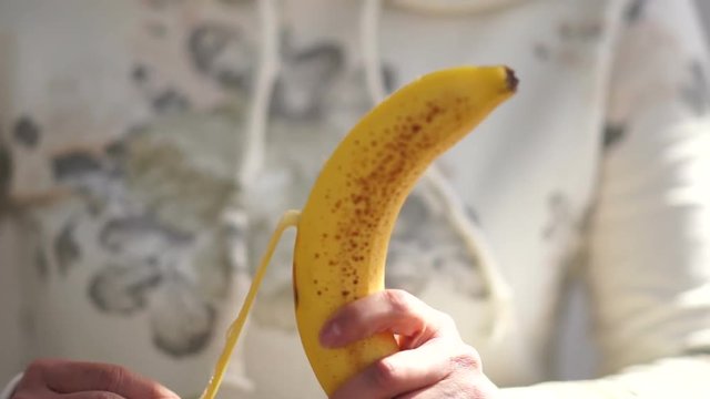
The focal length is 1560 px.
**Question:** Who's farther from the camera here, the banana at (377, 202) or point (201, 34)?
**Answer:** point (201, 34)

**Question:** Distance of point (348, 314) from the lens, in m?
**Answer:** ~0.663 m

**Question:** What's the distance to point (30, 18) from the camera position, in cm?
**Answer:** ~96.4 cm

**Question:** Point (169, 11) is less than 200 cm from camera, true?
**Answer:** yep

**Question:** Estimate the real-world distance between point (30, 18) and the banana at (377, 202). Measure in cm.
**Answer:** ~38.8 cm

